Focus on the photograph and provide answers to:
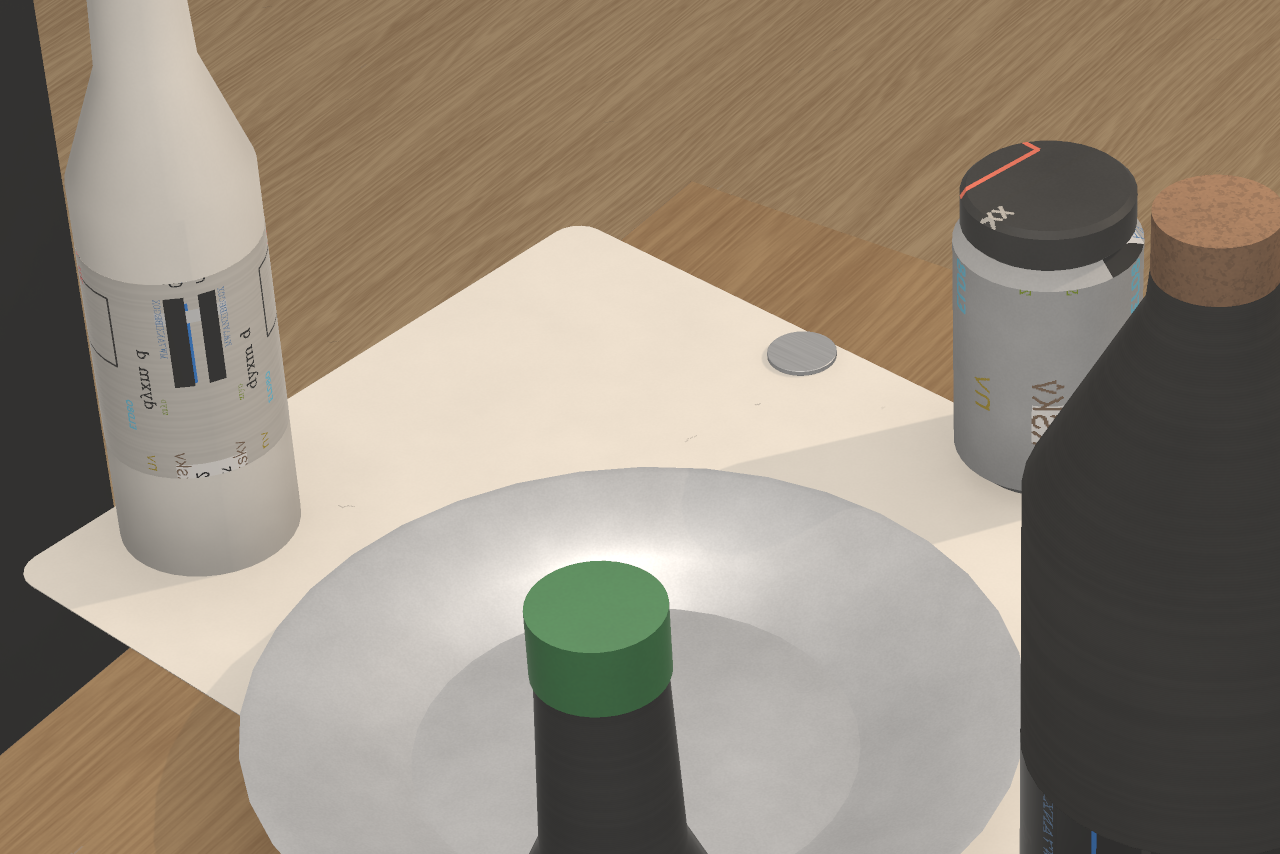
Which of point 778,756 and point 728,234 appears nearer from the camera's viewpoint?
point 778,756

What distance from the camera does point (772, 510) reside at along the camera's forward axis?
4.383ft

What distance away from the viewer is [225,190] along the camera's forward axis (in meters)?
1.278

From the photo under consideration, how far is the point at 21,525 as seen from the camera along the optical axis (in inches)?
71.86

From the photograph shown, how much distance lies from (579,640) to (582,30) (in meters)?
2.136

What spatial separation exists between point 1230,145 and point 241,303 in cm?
158.5

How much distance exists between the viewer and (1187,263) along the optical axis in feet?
3.056

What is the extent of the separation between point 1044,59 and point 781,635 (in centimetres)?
163.3

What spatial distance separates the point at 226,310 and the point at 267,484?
72mm

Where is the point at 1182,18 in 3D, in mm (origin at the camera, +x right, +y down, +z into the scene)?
(381, -287, 2926)

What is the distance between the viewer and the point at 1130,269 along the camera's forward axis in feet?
4.328

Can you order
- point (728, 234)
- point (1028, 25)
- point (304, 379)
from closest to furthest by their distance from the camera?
point (728, 234)
point (304, 379)
point (1028, 25)

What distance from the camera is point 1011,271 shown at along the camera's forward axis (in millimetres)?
1313

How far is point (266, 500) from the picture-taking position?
1.348 metres

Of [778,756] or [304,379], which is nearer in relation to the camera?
[778,756]

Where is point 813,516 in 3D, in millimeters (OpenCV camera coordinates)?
(55, 29, 1331)

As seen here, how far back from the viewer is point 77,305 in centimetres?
180.9

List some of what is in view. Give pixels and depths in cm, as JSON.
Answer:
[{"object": "jar", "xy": [1036, 292], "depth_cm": 131.0}, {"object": "plate", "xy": [773, 679], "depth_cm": 129.1}]
